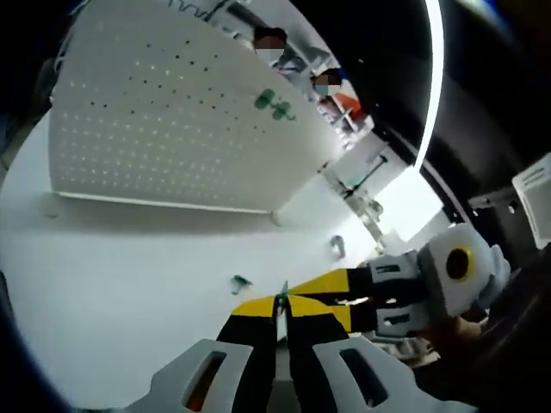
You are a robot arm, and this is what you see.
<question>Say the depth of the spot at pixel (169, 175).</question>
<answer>That's 323 mm.</answer>
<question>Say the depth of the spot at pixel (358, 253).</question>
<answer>That's 1100 mm.</answer>
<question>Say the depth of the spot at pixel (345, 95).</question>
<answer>That's 3443 mm.</answer>
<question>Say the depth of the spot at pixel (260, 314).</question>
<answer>That's 83 mm.</answer>
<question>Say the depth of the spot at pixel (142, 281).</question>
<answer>That's 236 mm.</answer>
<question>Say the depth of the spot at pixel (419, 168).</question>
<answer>That's 4009 mm.</answer>
